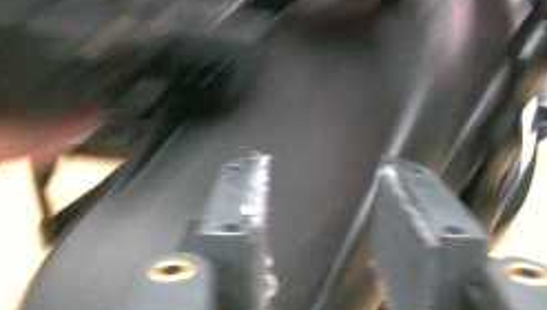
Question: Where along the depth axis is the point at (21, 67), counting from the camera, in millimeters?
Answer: approx. 108 mm

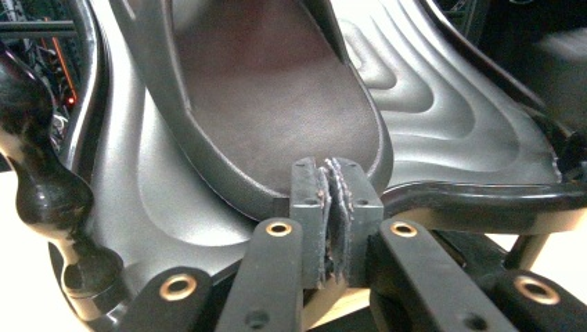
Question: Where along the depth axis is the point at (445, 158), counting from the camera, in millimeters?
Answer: approx. 172 mm

